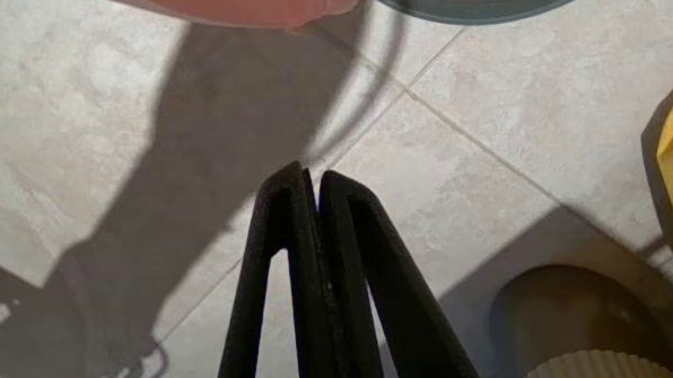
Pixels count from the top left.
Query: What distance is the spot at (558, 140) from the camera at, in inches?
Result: 23.2 in.
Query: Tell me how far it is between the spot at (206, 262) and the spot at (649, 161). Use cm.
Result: 37.4 cm.
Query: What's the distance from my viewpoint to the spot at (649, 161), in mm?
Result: 606 mm.
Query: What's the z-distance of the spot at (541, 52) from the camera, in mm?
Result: 546 mm.
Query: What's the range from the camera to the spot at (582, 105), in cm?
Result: 57.3 cm.
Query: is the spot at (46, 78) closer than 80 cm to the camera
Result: Yes.
